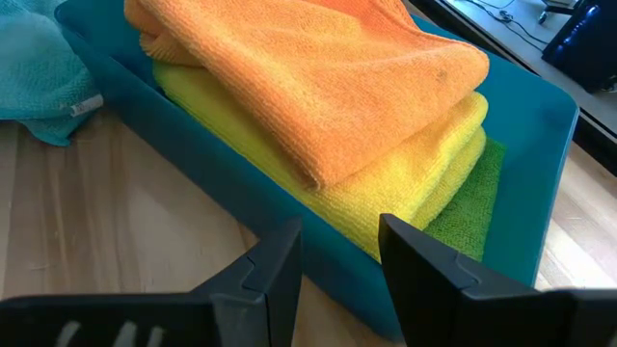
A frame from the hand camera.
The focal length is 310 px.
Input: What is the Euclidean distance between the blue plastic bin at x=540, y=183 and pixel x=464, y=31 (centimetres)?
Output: 26.9 centimetres
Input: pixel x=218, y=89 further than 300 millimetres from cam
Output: no
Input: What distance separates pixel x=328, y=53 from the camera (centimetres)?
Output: 17.2 centimetres
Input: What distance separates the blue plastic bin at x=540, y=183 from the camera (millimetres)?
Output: 164 millimetres
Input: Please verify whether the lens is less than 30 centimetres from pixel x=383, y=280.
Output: yes
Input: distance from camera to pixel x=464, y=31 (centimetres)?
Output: 36.3 centimetres
